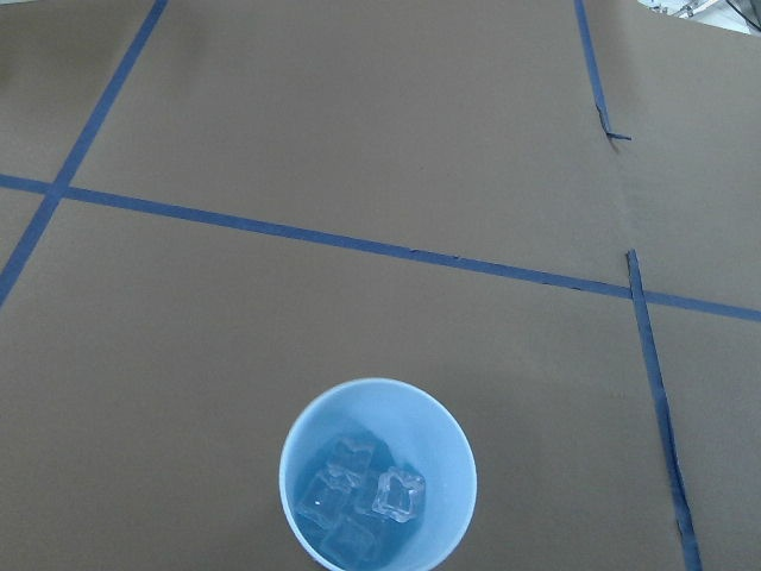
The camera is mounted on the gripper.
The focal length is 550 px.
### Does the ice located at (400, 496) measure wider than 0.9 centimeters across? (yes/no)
yes

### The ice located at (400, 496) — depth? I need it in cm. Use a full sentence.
Along the camera's viewing axis, the ice located at (400, 496) is 25.6 centimeters out.

